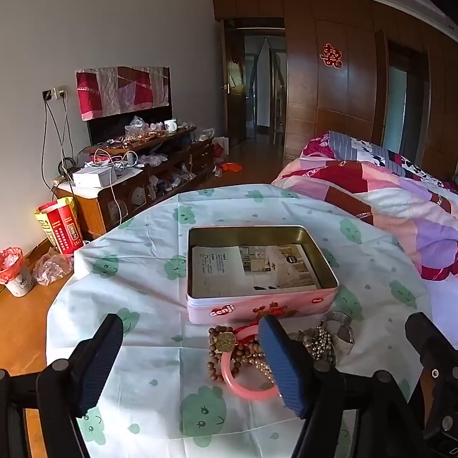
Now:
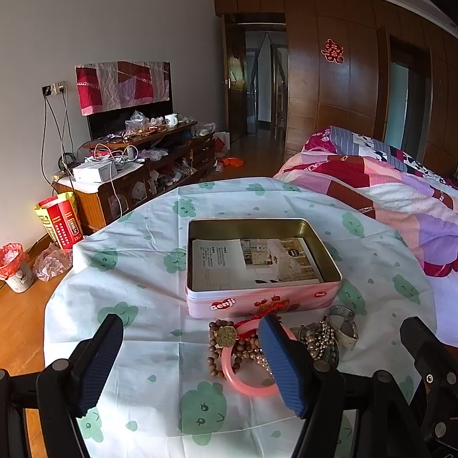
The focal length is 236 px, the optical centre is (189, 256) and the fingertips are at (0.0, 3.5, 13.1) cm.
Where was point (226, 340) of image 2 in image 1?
[226, 345]
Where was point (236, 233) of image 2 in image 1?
[235, 240]
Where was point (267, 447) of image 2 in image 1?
[266, 449]
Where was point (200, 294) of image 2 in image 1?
[200, 300]
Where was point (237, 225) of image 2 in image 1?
[236, 232]
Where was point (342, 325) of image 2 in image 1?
[339, 330]
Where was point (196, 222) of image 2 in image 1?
[196, 229]
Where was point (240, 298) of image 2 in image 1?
[239, 304]
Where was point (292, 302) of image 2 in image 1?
[290, 308]
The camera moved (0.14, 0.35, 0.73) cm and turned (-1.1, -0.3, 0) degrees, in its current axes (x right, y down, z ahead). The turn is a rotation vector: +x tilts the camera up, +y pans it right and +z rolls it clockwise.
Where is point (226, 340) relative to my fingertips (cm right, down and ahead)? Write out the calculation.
Same point in image 1: (226, 345)
Lens distortion: small
With the camera's turn undone = (226, 345) rotated by (1.1, 0.3, 0) degrees = (227, 340)
Shift in x = 227 - 226 = 1 px, too small to triangulate
Estimated depth ≈ 21.6 cm
Right of the camera ≈ 3.6 cm
Down from the camera ≈ 8.2 cm
From the fingertips = (right, down, depth) - fingertips = (3.6, 8.2, 21.6) - (0.0, 3.5, 13.1) = (3.6, 4.7, 8.5) cm
Would the fingertips close on that exact spot? no
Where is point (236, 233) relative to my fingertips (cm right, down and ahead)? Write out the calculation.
Same point in image 1: (235, 240)
Lens distortion: small
With the camera's turn undone = (235, 240) rotated by (1.1, 0.3, 0) degrees = (236, 235)
Shift in y = 235 - 233 = 2 px, too small to triangulate
Estimated depth ≈ 37.9 cm
Right of the camera = (x - centre x) * depth / focal length = (236 - 189) * 37.9 / 236 = 7.5 cm
Down from the camera = (y - centre y) * depth / focal length = (233 - 256) * 37.9 / 236 = -3.7 cm
From the fingertips = (right, down, depth) - fingertips = (7.5, -3.7, 37.9) - (0.0, 3.5, 13.1) = (7.5, -7.2, 24.8) cm
Would the fingertips close on that exact spot? no
